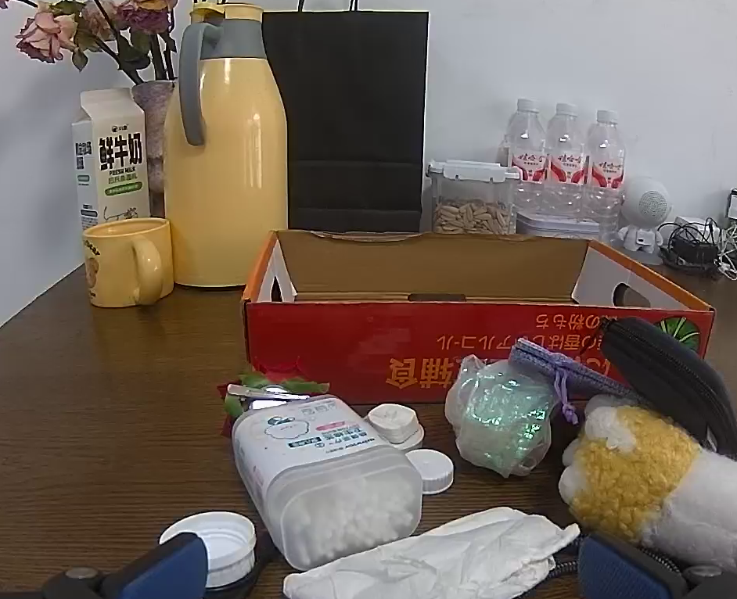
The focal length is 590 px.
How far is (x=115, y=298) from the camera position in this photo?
1.832 feet

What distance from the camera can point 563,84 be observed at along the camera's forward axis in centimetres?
81.4

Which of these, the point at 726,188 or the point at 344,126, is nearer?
the point at 344,126

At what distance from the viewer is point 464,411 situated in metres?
0.284

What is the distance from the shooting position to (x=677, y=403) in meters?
0.224

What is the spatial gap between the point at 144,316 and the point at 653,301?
0.465 m

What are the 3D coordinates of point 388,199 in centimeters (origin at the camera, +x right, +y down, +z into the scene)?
(2.5, -12.8, 74.1)

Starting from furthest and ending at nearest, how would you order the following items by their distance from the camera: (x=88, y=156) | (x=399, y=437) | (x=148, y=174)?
(x=148, y=174) > (x=88, y=156) > (x=399, y=437)

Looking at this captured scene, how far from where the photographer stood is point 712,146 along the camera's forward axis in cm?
84.6

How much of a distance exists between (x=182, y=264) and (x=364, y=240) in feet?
0.670

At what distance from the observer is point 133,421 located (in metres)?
0.349

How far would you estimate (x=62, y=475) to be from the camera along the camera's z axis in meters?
0.288

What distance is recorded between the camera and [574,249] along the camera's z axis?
1.903 ft

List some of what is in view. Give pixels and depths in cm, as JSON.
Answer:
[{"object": "shiny green pouch", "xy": [500, 419], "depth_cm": 27.8}, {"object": "white-and-yellow plush toy", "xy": [672, 488], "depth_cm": 20.7}, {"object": "open red cardboard box", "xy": [477, 341], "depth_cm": 35.5}, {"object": "dark zip case", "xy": [672, 371], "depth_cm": 22.3}, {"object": "crumpled tissue", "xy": [438, 568], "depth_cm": 18.9}, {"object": "yellow thermos", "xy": [227, 160], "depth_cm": 57.8}]

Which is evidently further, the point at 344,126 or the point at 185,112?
the point at 344,126

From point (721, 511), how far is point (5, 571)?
1.051 feet

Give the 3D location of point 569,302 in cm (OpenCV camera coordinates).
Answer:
(21.2, -0.1, 59.4)

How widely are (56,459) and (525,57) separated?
79.1 centimetres
